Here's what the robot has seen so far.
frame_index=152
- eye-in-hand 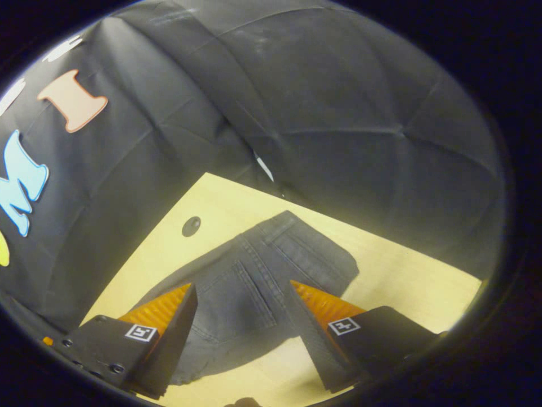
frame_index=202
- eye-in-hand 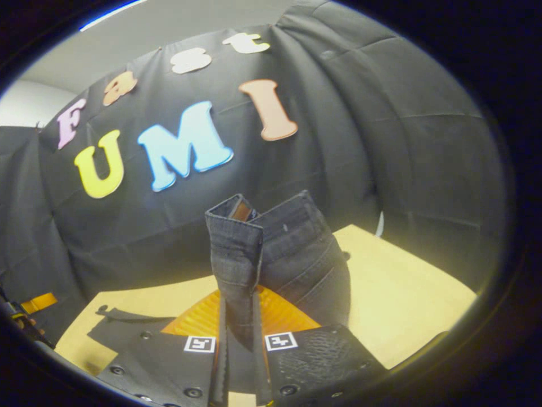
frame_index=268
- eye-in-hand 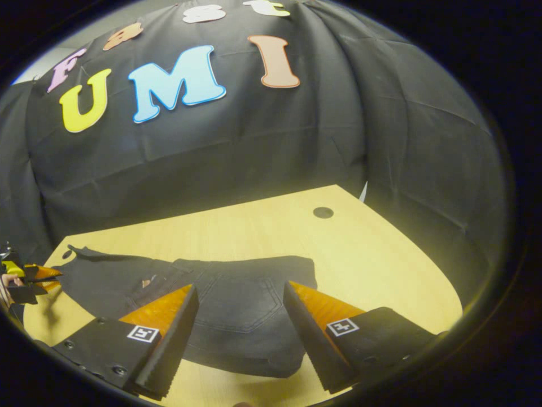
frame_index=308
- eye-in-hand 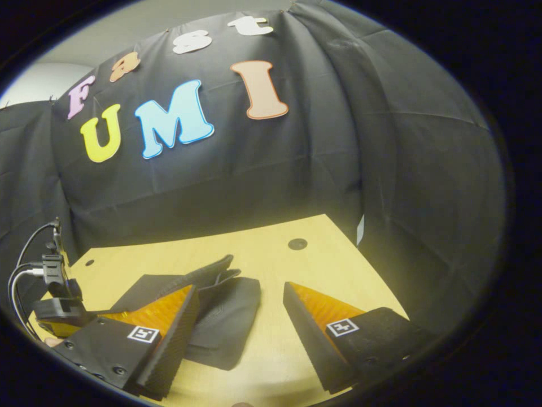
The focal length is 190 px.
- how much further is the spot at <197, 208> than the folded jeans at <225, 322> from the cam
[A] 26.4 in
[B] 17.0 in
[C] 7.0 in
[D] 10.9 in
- [B]
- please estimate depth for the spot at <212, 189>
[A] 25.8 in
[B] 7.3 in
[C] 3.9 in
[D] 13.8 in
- [A]
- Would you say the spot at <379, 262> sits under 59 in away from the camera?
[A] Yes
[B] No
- [A]
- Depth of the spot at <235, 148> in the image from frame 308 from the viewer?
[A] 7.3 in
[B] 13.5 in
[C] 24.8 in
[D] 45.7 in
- [C]
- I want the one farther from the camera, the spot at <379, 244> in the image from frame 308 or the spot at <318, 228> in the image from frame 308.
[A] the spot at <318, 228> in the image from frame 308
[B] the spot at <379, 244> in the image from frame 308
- [B]
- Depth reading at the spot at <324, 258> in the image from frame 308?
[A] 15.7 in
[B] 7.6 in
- [A]
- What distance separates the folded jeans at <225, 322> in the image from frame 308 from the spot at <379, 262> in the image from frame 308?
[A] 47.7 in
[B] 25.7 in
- [B]
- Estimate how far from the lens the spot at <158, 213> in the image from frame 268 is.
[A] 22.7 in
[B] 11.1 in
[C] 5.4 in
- [A]
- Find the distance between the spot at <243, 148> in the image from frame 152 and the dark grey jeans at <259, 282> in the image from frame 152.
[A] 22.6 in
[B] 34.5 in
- [A]
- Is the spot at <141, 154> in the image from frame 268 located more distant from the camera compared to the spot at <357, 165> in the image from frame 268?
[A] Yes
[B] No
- [B]
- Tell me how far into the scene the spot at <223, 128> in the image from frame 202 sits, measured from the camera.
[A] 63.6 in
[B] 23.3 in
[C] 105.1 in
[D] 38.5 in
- [B]
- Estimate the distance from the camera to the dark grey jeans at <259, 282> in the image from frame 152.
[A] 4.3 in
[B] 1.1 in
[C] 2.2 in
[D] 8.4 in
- [D]
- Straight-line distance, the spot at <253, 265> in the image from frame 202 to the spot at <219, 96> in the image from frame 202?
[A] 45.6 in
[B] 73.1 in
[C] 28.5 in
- [C]
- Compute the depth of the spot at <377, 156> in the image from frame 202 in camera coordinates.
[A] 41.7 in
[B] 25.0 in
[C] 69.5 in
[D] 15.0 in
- [B]
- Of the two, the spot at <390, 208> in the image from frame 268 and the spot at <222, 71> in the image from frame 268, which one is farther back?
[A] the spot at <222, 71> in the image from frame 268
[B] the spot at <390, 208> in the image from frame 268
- [B]
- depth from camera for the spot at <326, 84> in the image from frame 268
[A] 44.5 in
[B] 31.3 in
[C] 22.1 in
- [C]
